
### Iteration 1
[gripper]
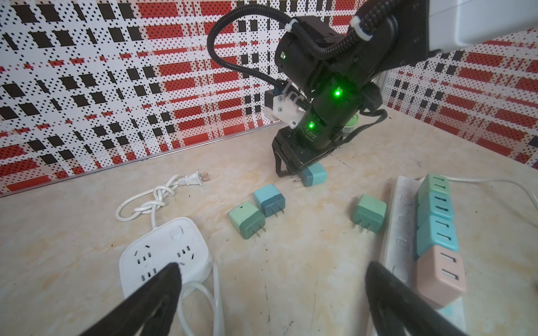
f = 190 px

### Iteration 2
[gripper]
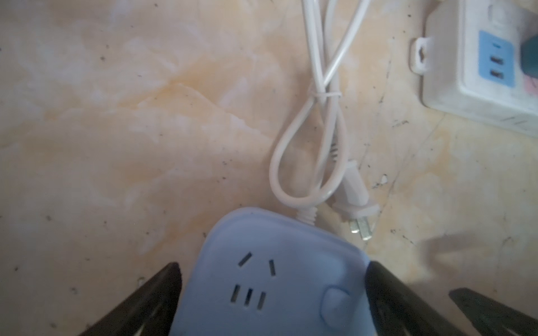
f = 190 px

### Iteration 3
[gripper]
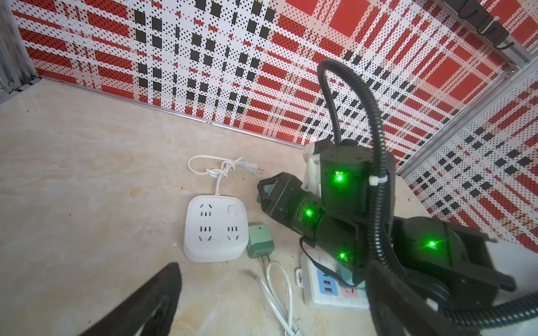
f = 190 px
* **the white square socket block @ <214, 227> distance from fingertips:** 23 cm
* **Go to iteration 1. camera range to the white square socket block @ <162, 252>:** 25 cm
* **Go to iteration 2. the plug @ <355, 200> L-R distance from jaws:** 5 cm right
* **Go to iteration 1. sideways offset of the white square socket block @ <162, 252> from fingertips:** 14 cm left
